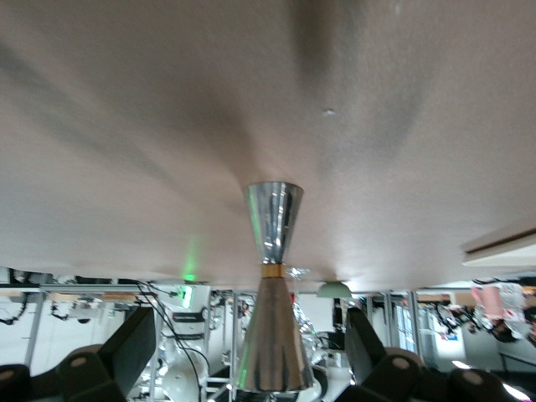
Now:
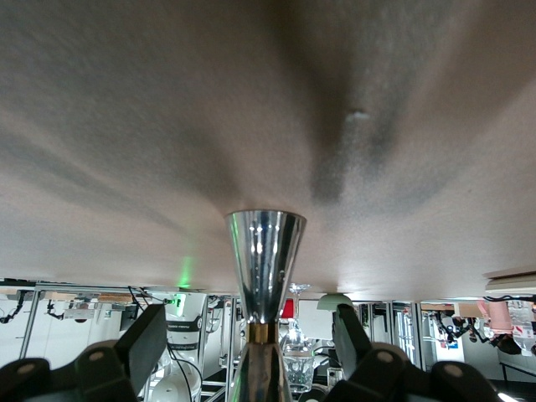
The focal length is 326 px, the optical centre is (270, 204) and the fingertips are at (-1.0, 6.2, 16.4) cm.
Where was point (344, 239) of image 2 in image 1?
[338, 213]
